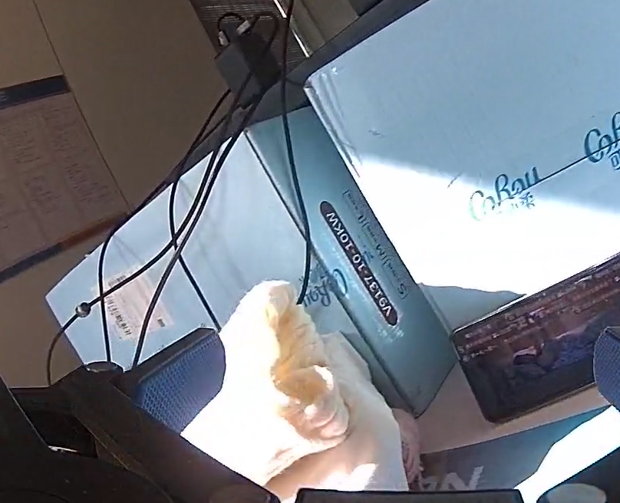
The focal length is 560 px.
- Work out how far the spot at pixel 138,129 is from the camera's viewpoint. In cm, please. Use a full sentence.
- Along the camera's viewing axis, the spot at pixel 138,129 is 282.7 centimeters out.
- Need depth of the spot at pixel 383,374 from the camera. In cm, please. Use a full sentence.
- From the look of it, the spot at pixel 383,374 is 45.2 centimeters from the camera.
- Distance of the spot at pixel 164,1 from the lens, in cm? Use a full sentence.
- The spot at pixel 164,1 sits 327.0 centimeters from the camera.
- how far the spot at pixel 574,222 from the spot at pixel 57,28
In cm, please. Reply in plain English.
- Straight-line distance, the spot at pixel 574,222 to the spot at pixel 57,28: 290.7 centimeters.
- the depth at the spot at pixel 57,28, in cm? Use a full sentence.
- Looking through the camera, the spot at pixel 57,28 is about 258.6 centimeters away.
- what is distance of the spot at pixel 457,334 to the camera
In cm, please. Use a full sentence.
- Along the camera's viewing axis, the spot at pixel 457,334 is 39.0 centimeters out.
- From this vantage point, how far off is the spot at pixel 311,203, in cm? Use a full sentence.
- The spot at pixel 311,203 has a depth from the camera of 45.1 centimeters.
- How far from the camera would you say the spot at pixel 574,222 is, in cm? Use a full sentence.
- In camera coordinates, the spot at pixel 574,222 has a depth of 34.1 centimeters.
